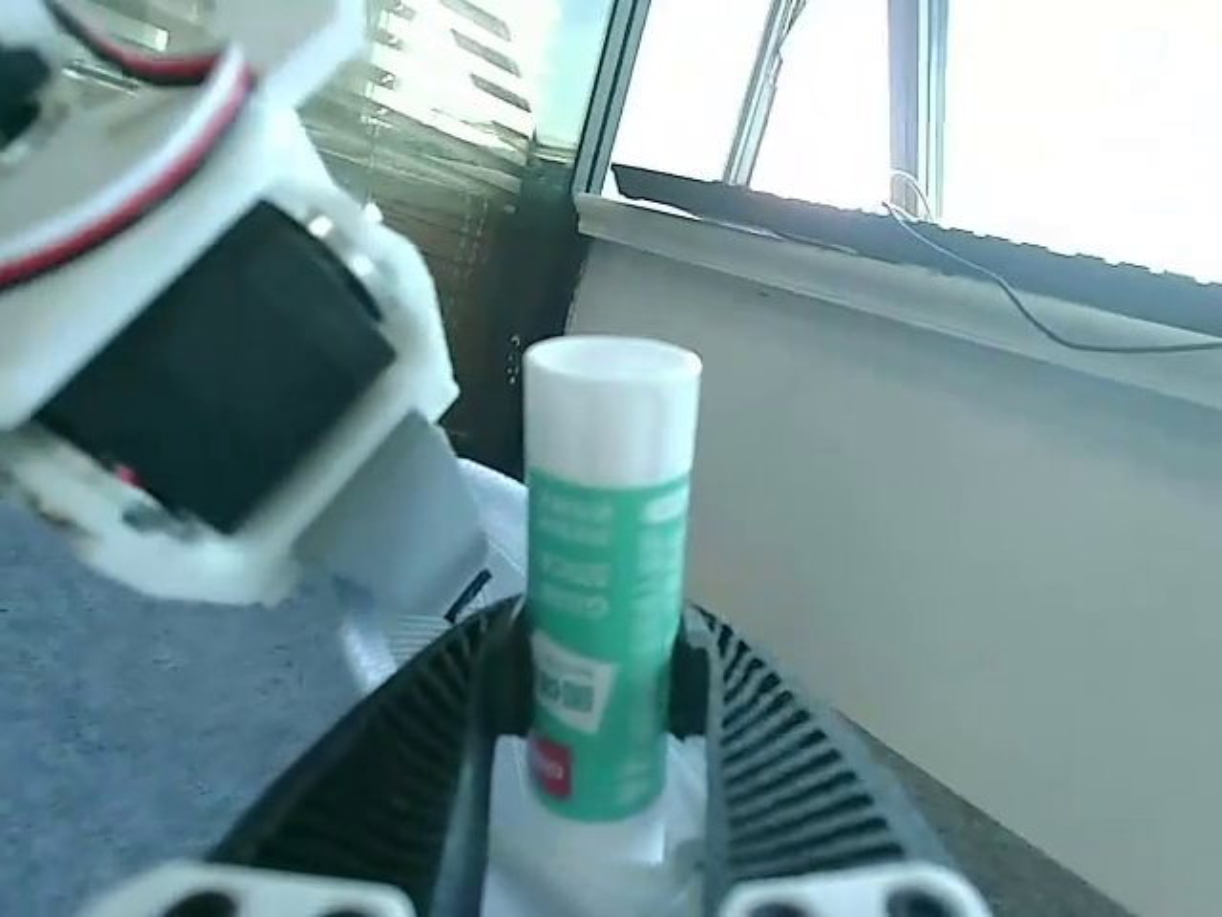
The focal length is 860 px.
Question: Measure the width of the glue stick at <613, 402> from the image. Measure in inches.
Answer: 0.8 in.

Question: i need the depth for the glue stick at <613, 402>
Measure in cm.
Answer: 10.4 cm.

